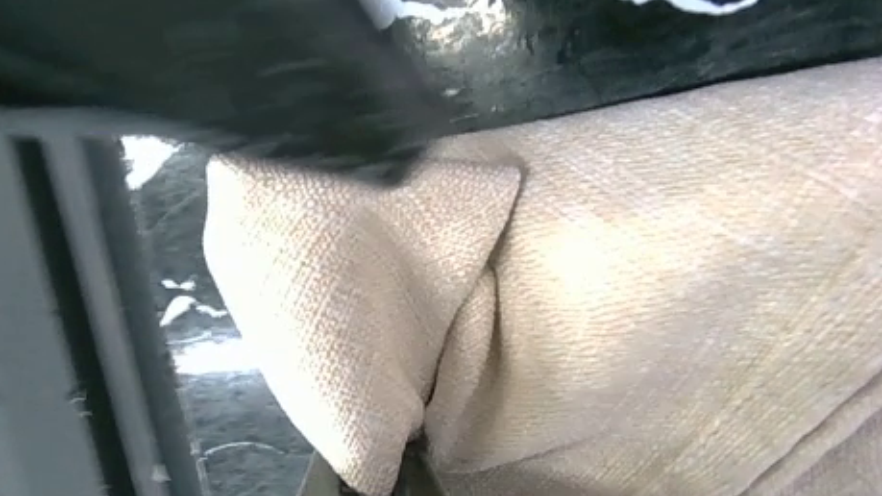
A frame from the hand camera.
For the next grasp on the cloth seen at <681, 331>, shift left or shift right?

right

